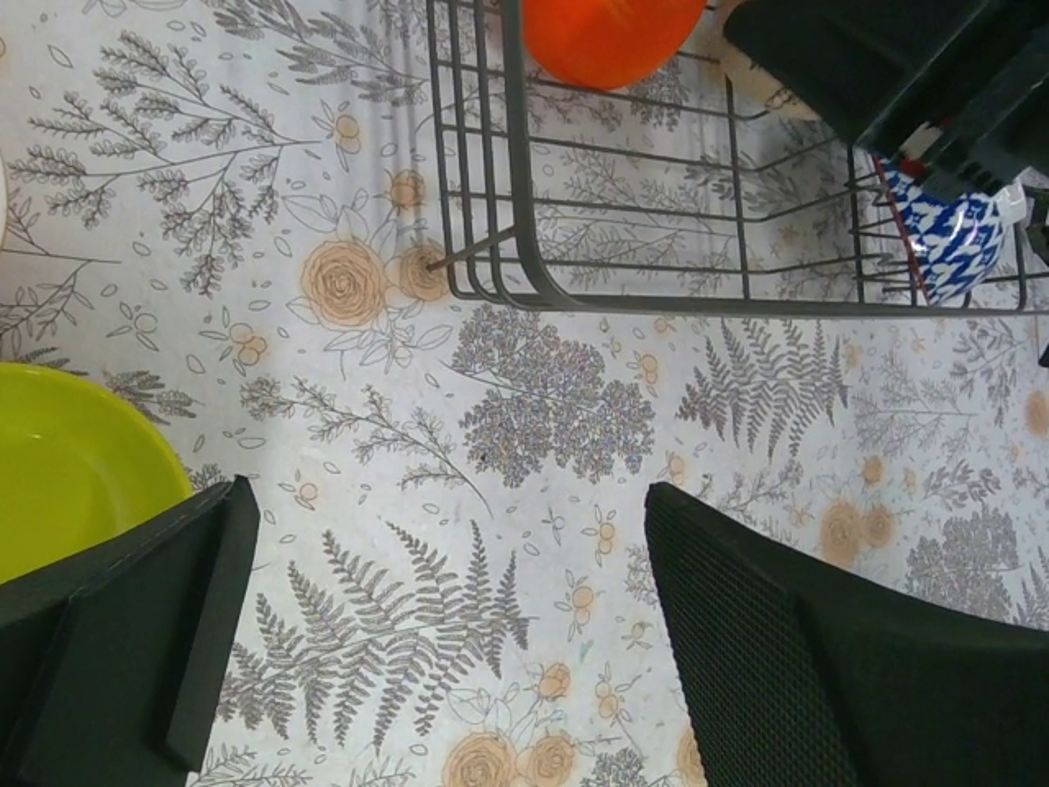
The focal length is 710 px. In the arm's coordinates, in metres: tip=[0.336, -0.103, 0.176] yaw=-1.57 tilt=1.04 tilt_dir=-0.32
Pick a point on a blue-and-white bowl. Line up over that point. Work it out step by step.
Blue-and-white bowl: at (951, 230)
Where the gripper would land: (265, 476)
Error right in the image: about 0.327 m
Error up in the image: about 0.128 m
Image right, in the arm's axes = (cos(yaw), sin(yaw)) = (cos(-1.57), sin(-1.57)) = (0.001, -1.000)
Image up, in the arm's axes = (-sin(yaw), cos(yaw)) = (1.000, 0.001)
Move = error right * image right + error up * image up = 0.327 * (0.001, -1.000) + 0.128 * (1.000, 0.001) = (0.128, -0.327) m
Goal = tip + move = (0.336, -0.103) + (0.128, -0.327) = (0.464, -0.430) m
Distance to move = sqrt(0.128^2 + (-0.327)^2) = 0.351 m
Lined up to begin with (within 0.02 m)? 0.351 >= 0.02, so no
